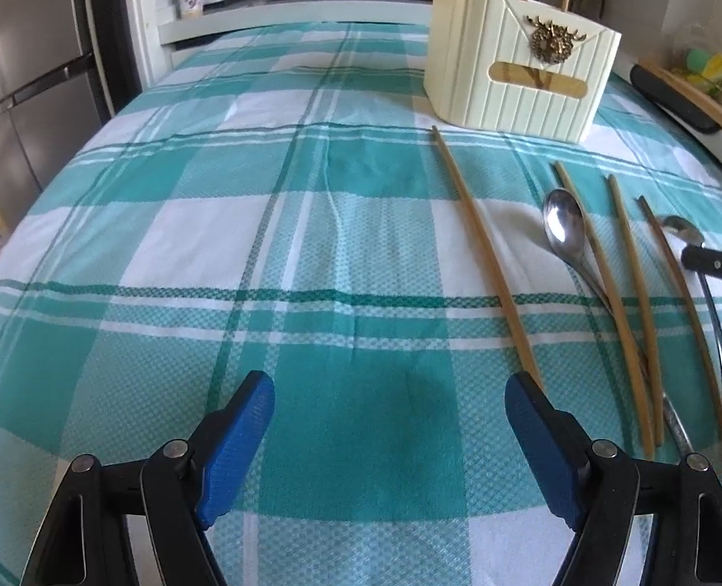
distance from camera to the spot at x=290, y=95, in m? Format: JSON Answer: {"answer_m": 0.311}
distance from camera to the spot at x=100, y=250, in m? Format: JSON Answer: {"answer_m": 0.181}
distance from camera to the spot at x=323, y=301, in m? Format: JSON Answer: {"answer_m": 0.159}
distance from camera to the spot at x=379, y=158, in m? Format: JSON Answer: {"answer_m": 0.234}
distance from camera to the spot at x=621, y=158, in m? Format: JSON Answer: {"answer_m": 0.268}
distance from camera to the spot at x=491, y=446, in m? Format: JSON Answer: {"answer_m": 0.118}
